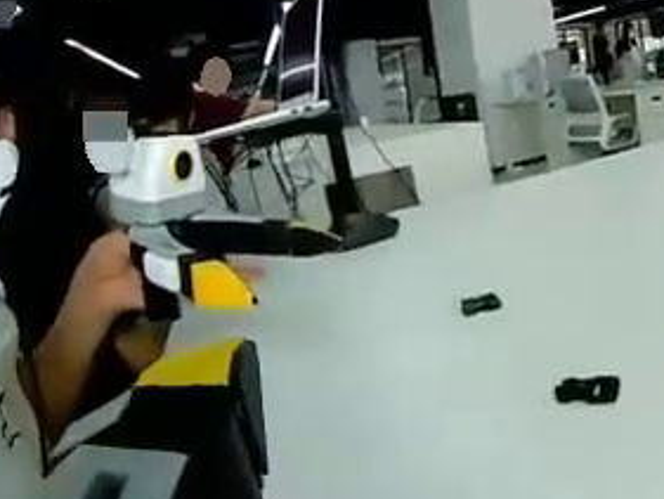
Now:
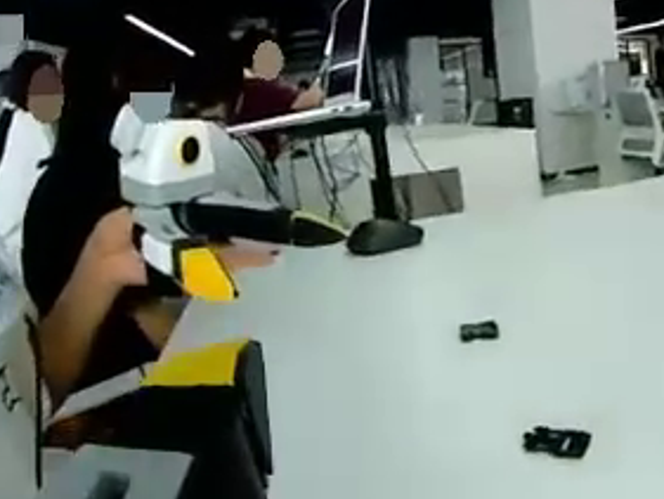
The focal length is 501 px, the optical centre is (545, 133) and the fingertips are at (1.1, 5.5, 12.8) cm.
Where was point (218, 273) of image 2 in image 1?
[234, 282]
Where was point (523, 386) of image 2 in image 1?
[533, 348]
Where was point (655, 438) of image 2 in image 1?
[661, 395]
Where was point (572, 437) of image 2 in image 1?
[602, 383]
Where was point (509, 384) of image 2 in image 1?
[518, 349]
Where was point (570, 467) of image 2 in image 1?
[604, 412]
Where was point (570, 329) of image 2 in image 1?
[569, 294]
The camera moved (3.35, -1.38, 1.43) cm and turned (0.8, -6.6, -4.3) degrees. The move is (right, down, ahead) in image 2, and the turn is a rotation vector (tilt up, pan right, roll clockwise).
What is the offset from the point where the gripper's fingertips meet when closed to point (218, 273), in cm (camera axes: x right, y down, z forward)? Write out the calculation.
In image 1: (234, 282)
Lens distortion: too large to triangulate
Estimated depth ≈ 25.1 cm
Right of the camera ≈ -20.1 cm
Down from the camera ≈ 8.6 cm
Offset = (right, down, depth) - fingertips = (-20.1, 8.6, 25.1) - (1.1, 5.5, 12.8) = (-21.2, 3.1, 12.3) cm
Between the fingers? no
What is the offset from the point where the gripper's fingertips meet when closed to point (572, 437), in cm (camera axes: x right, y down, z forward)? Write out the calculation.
In image 1: (602, 383)
Lens distortion: large, but it mostly cancels out here
Without the rotation = (602, 383) rotated by (-0.8, 6.6, 4.3) degrees = (642, 402)
Parallax in x = 642 - 572 = 70 px
Pixels from centre = 642 - 545 = 97 px
Depth = (focal length · move right - pixels from centre · move ahead) / parallax = (501 · 3.35 - 97 · 1.43) / 70 = (1678.35 - 138.71) / 70 = 1539.64 / 70 = 22.0 cm
Right of the camera ≈ 1.4 cm
Down from the camera ≈ 15.4 cm
Offset = (right, down, depth) - fingertips = (1.4, 15.4, 22.0) - (1.1, 5.5, 12.8) = (0.3, 9.9, 9.2) cm
Between the fingers? no
